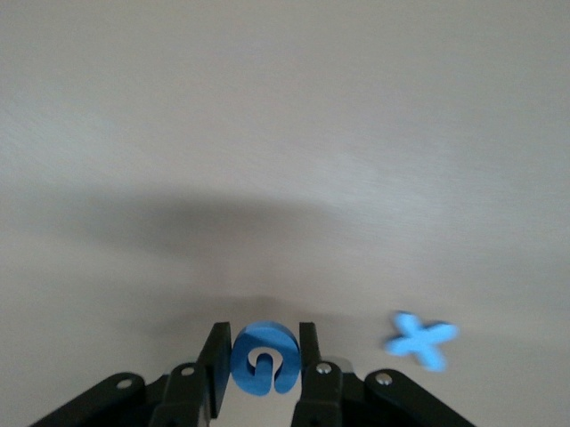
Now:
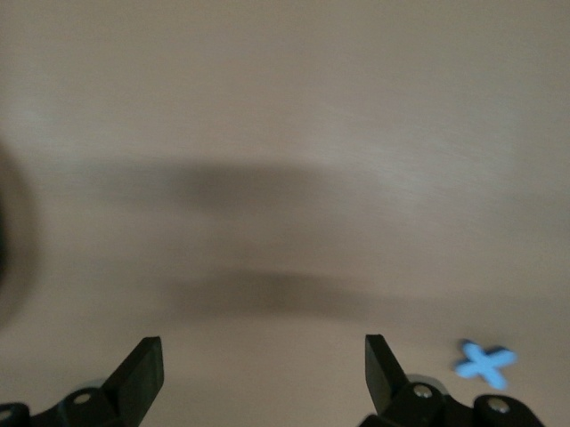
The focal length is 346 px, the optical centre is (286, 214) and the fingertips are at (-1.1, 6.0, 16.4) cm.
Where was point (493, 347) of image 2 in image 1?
[434, 321]
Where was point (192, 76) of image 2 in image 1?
out of view
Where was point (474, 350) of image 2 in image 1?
[411, 323]
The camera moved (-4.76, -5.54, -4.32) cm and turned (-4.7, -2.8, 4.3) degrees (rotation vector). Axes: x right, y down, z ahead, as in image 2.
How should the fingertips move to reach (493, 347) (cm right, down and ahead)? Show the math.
Same point in image 1: (434, 321)
Lens distortion: small
With the camera's turn undone = (434, 321) rotated by (4.7, 2.8, -4.3) degrees = (458, 281)
Shift in y = 281 − 347 = -66 px
Pixels from centre = 281 − 214 = 67 px
Depth = (focal length × move down − pixels from centre × move ahead) ÷ shift = (346 × (-5.54) − 67 × (-4.32)) ÷ (-66) = (-1916.84 − (-289.44)) ÷ (-66) = -1627.4 ÷ (-66) = 24.7 cm
Right of the camera ≈ 15.0 cm
Down from the camera ≈ 9.6 cm
From the fingertips = (right, down, depth) − fingertips = (15.0, 9.6, 24.7) − (-1.1, 6.0, 16.4) = (16.1, 3.6, 8.3) cm
Would the fingertips close on that exact spot? no
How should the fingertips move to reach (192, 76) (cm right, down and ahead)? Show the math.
Same point in image 1: out of view, so can't triangulate
Depth by eye ≈ 23.4 cm
Right of the camera ≈ -6.4 cm
Down from the camera ≈ -9.5 cm
From the fingertips = (right, down, depth) − fingertips = (-6.4, -9.5, 23.4) − (-1.1, 6.0, 16.4) = (-5.3, -15.5, 7.0) cm
Would the fingertips close on that exact spot? no
